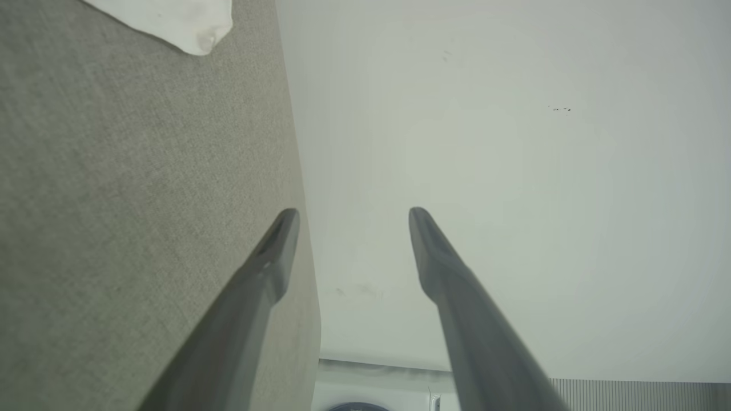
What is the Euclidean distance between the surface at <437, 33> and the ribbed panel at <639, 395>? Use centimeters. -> 139.6 centimeters
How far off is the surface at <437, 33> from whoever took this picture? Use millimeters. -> 515 millimeters
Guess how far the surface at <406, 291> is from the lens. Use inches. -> 37.3 inches
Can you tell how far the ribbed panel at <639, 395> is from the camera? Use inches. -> 36.3 inches
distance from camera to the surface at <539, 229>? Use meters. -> 0.734 meters
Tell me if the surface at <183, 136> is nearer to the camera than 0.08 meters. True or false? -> False
